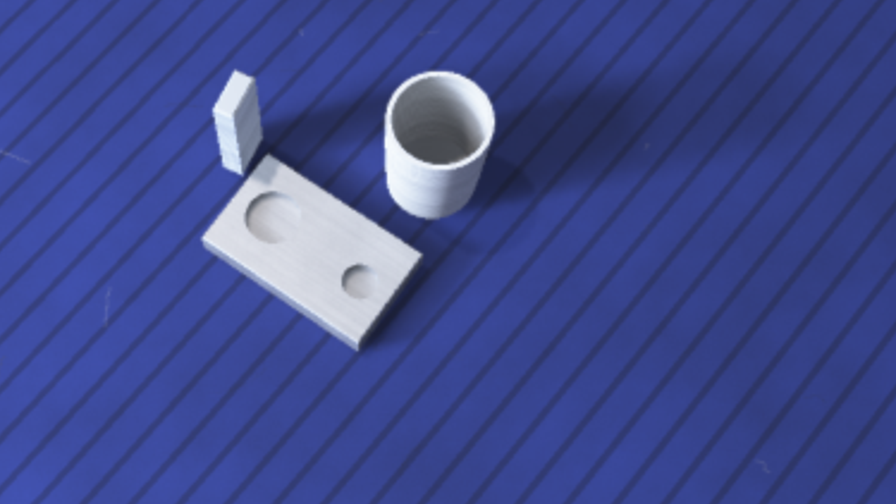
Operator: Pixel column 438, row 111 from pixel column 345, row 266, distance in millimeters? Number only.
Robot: 66
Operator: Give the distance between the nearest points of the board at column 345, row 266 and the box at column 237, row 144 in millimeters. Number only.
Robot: 5
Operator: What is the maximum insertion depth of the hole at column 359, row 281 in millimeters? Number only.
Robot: 5
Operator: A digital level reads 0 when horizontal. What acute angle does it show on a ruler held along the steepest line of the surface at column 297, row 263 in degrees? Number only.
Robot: 0
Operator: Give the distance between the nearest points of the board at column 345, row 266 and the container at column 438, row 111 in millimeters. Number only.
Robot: 13
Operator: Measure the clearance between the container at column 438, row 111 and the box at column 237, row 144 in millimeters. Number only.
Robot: 47
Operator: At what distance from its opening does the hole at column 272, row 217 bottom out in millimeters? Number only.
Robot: 4
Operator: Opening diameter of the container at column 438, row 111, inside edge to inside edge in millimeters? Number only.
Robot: 34
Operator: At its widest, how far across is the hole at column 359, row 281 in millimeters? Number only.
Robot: 13
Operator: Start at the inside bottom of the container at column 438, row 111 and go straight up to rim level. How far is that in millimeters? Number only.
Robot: 48
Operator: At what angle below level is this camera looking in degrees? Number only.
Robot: 70
